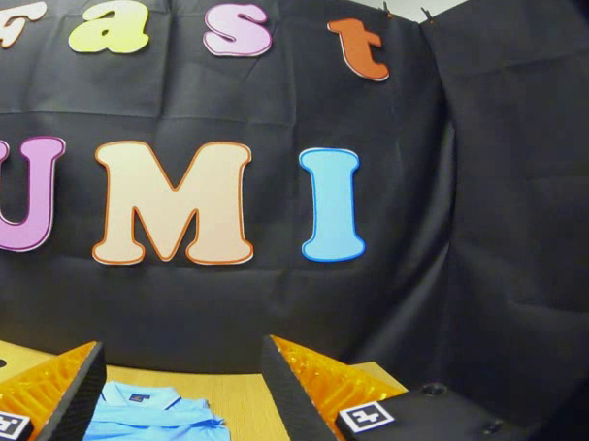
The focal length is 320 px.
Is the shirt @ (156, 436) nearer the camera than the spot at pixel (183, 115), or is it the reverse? The shirt @ (156, 436)
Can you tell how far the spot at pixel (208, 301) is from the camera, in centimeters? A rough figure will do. 65 cm
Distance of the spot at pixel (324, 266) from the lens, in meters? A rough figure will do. 0.74 m
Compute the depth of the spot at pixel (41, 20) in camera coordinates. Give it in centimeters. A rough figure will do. 48 cm
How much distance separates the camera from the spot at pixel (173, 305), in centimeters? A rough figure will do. 63 cm
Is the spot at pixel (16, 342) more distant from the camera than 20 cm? Yep
